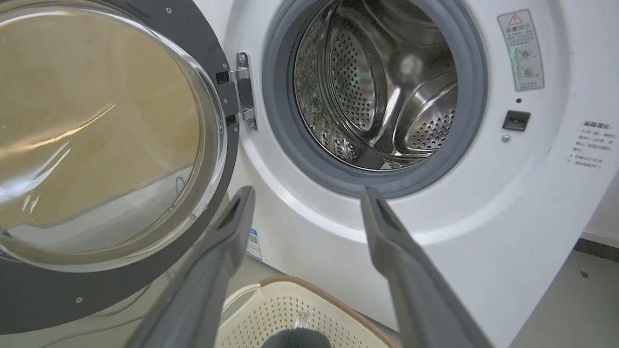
camera depth of the spot at pixel (285, 297): 52.5 cm
distance the spot at pixel (280, 197) to the spot at pixel (327, 82): 42.0 cm
distance the spot at pixel (272, 172) to the spot at pixel (239, 138): 9.6 cm
the spot at pixel (239, 138) depth from viewpoint: 53.9 cm
viewer distance to the spot at pixel (589, 182): 26.9 cm
viewer distance to the spot at pixel (327, 82): 79.4 cm
the spot at pixel (280, 197) z distance from camera: 54.7 cm
the spot at pixel (272, 172) depth value: 55.1 cm
